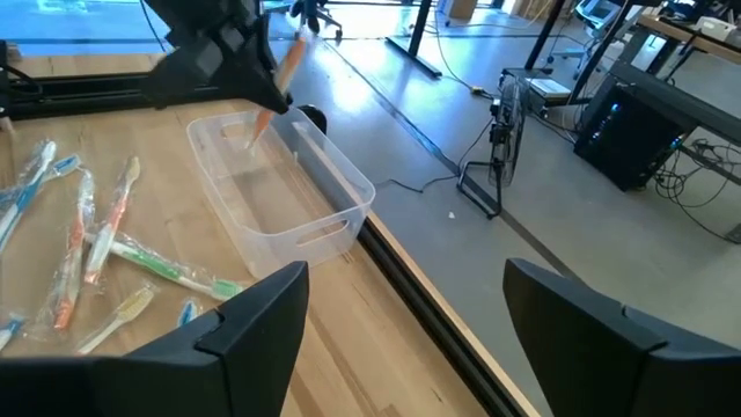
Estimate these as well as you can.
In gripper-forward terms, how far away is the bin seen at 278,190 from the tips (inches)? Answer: Roughly 14.3 in.
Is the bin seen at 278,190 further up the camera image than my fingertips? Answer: Yes.
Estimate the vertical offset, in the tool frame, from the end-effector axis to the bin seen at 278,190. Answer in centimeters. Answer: 9.2 cm down.
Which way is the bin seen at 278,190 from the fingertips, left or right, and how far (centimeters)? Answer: 13.9 cm left.
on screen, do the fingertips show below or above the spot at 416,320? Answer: Above.
